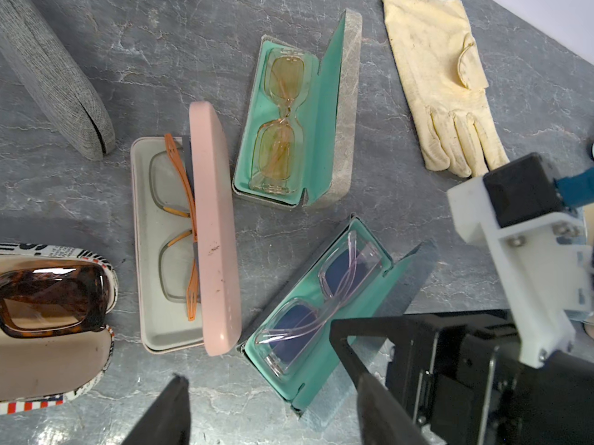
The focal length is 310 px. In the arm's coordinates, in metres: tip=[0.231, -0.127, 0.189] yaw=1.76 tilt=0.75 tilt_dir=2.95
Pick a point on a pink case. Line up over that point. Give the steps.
Pink case: at (211, 225)
Spot straight below the gripper: (213, 344)
Gap right in the image ≈ -0.004 m
Gap up in the image ≈ 0.068 m
Image right, in the arm's axes = (cos(yaw), sin(yaw)) = (cos(1.76), sin(1.76)) = (-0.188, 0.982)
Image up, in the arm's axes = (-sin(yaw), cos(yaw)) = (-0.982, -0.188)
Move = gap right * image right + gap up * image up = -0.004 * (-0.188, 0.982) + 0.068 * (-0.982, -0.188) = (-0.066, -0.017) m
Target = tip + move = (0.231, -0.127) + (-0.066, -0.017) = (0.165, -0.144) m
Distance to move = sqrt((-0.066)^2 + (-0.017)^2) = 0.068 m
Lined up before the move (within 0.02 m)? 0.068 >= 0.02, so no
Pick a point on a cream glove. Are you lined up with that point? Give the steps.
Cream glove: at (439, 84)
Spot straight below the gripper: (213, 344)
Gap right in the image ≈ 0.287 m
Gap up in the image ≈ 0.270 m
Image right, in the arm's axes = (cos(yaw), sin(yaw)) = (cos(1.76), sin(1.76)) = (-0.188, 0.982)
Image up, in the arm's axes = (-sin(yaw), cos(yaw)) = (-0.982, -0.188)
Move = gap right * image right + gap up * image up = 0.287 * (-0.188, 0.982) + 0.270 * (-0.982, -0.188) = (-0.319, 0.231) m
Target = tip + move = (0.231, -0.127) + (-0.319, 0.231) = (-0.088, 0.104) m
Distance to move = sqrt((-0.319)^2 + 0.231^2) = 0.394 m
Lined up (within 0.02 m)? 0.394 >= 0.02, so no
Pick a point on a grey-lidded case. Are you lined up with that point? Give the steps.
Grey-lidded case: at (344, 106)
Spot straight below the gripper: (213, 344)
Gap right in the image ≈ 0.097 m
Gap up in the image ≈ 0.164 m
Image right, in the arm's axes = (cos(yaw), sin(yaw)) = (cos(1.76), sin(1.76)) = (-0.188, 0.982)
Image up, in the arm's axes = (-sin(yaw), cos(yaw)) = (-0.982, -0.188)
Move = gap right * image right + gap up * image up = 0.097 * (-0.188, 0.982) + 0.164 * (-0.982, -0.188) = (-0.179, 0.064) m
Target = tip + move = (0.231, -0.127) + (-0.179, 0.064) = (0.052, -0.063) m
Distance to move = sqrt((-0.179)^2 + 0.064^2) = 0.190 m
Lined up (within 0.02 m)? 0.190 >= 0.02, so no
